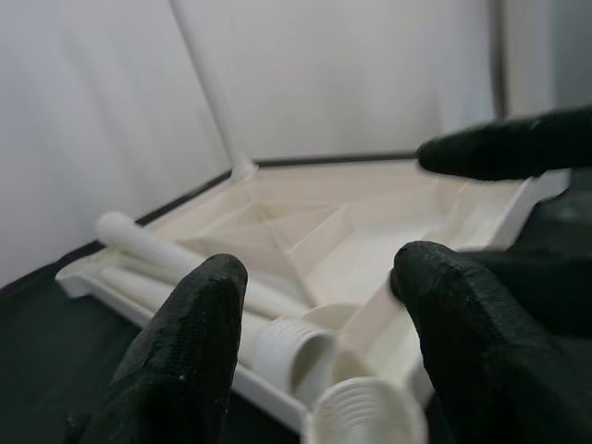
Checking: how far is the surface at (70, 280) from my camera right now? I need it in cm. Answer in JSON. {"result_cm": 47.7}
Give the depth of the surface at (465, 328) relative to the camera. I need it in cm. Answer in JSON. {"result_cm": 6.7}
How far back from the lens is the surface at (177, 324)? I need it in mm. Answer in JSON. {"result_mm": 67}
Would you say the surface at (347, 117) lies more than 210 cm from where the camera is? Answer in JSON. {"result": false}
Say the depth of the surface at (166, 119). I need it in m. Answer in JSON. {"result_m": 0.744}
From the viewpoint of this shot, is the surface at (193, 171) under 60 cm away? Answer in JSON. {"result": false}
